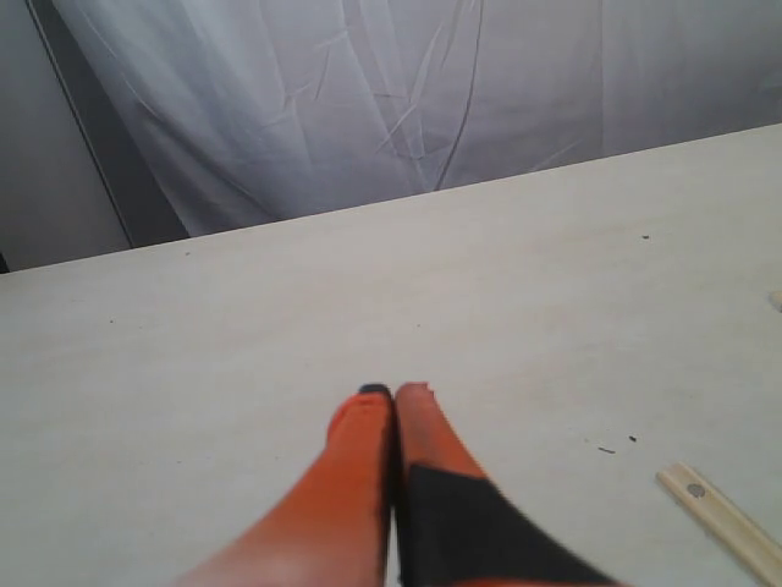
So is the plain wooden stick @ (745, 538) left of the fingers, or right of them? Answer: right
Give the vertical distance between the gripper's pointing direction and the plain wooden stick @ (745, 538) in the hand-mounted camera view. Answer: down by 145 millimetres
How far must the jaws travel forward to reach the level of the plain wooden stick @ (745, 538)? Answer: 118 millimetres
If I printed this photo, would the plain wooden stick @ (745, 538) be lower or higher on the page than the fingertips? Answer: lower
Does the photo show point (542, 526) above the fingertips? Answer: no
